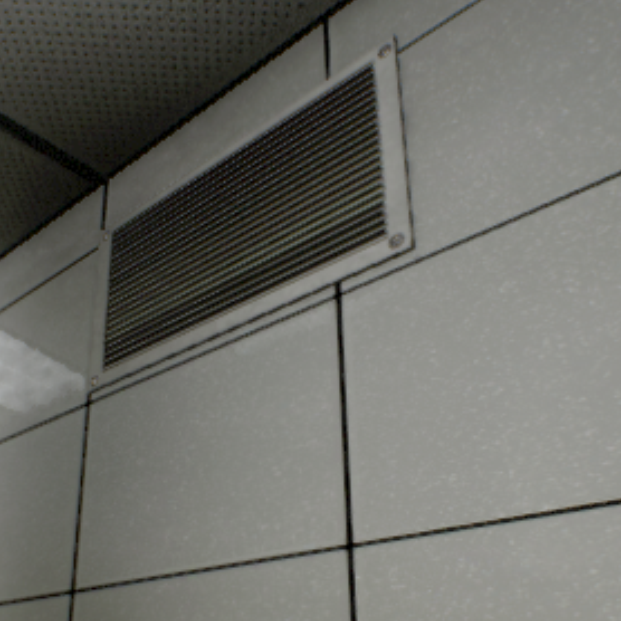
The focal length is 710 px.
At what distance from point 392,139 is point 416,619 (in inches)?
34.9

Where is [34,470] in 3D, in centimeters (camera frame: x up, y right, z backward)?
(-45, -77, -190)

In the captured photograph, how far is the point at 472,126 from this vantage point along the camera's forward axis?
1360mm

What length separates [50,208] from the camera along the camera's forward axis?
2267 mm

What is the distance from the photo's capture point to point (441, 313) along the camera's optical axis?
1240 millimetres

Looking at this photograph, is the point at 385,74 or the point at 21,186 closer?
the point at 385,74

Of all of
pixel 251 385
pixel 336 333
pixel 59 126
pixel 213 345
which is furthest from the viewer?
pixel 59 126

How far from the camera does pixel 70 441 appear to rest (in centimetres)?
183

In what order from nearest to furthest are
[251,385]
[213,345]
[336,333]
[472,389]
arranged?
[472,389]
[336,333]
[251,385]
[213,345]

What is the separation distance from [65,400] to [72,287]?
1.21 feet

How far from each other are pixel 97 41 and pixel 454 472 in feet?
4.27

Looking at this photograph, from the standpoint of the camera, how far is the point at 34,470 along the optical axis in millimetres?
1897

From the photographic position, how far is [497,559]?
1.00 meters

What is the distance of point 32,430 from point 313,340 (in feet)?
3.36

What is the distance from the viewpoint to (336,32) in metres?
1.72

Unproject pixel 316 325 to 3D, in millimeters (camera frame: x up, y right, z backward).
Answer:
(-39, 8, -1419)

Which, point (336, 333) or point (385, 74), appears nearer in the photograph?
point (336, 333)

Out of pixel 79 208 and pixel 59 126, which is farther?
pixel 79 208

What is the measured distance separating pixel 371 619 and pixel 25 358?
4.86 feet

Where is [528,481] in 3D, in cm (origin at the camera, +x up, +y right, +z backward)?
(-25, 31, -102)

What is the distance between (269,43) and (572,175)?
884mm

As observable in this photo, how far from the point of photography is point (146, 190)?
2.03 meters

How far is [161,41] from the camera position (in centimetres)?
177
